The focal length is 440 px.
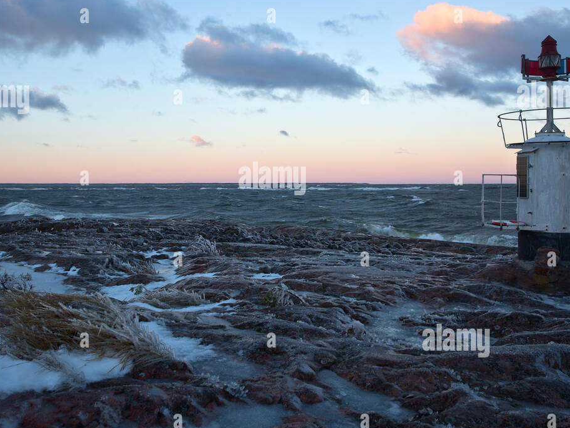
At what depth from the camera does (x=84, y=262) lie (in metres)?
10.3

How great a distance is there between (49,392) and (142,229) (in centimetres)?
1520

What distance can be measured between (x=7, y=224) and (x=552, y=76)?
72.4 ft

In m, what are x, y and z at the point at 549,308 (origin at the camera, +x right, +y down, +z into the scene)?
(4.30, 1.54, 7.40)

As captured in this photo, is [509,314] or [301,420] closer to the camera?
[301,420]

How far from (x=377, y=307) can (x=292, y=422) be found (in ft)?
13.7

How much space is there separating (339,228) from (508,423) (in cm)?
2293

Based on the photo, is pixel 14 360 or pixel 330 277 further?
pixel 330 277

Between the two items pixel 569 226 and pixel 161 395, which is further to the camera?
pixel 569 226

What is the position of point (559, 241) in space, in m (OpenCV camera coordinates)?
(5.30, 0.52, 8.75)

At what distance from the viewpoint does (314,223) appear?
29489 millimetres

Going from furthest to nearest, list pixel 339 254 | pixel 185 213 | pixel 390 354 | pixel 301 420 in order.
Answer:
pixel 185 213 > pixel 339 254 > pixel 390 354 > pixel 301 420

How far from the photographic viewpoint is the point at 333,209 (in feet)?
135

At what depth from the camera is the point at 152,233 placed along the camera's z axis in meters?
17.2

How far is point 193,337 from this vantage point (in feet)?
16.1

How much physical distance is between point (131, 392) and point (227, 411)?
2.52ft

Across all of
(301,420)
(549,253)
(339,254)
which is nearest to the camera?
(301,420)

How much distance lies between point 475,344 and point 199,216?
3005cm

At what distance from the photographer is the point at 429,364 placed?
15.1ft

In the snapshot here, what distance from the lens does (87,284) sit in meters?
8.76

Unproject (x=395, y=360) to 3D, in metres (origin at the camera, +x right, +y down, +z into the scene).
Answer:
(1.13, 1.51, 4.62)

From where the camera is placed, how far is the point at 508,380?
14.2 ft

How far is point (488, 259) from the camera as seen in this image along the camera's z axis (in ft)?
40.7
